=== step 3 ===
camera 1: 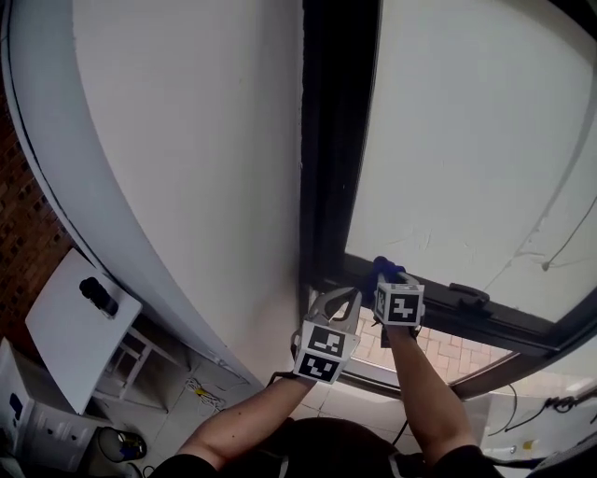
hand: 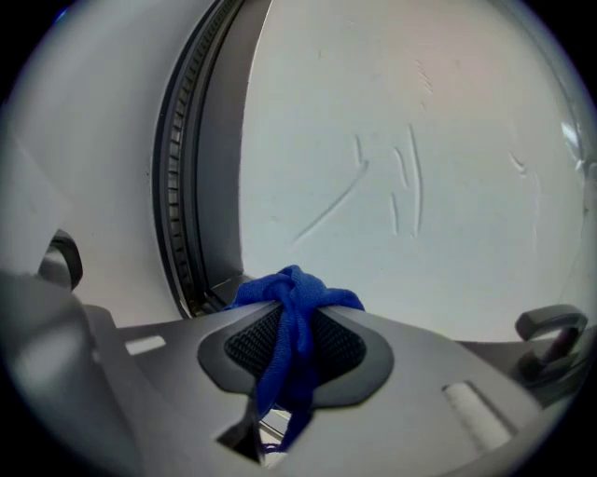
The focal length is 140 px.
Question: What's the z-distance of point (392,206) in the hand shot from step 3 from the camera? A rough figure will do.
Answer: 0.09 meters

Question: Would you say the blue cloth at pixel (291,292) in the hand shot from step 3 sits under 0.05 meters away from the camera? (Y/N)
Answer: N

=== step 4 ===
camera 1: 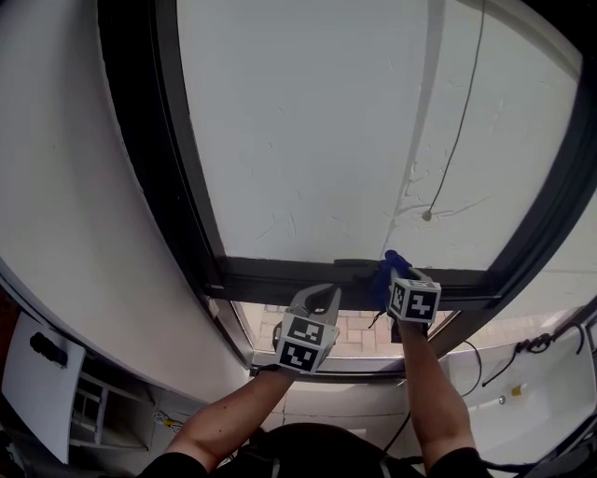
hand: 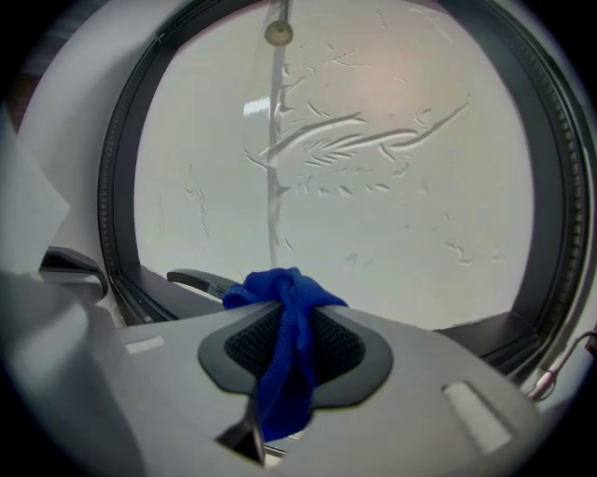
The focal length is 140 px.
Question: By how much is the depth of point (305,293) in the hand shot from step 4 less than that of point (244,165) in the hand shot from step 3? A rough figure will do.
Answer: 0.06 meters

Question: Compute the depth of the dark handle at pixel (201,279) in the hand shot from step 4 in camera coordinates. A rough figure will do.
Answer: 0.11 meters

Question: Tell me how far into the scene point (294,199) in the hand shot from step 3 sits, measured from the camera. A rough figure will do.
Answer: 0.13 meters

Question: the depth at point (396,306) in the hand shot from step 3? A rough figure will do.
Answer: 0.10 meters

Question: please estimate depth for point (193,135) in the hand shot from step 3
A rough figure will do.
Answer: 0.10 meters

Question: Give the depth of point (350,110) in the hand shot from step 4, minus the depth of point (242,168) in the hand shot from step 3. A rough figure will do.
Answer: -0.06 meters

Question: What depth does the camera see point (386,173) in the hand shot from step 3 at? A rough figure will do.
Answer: 0.09 meters

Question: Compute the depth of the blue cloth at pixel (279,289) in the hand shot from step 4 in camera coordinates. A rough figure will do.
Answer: 0.10 meters

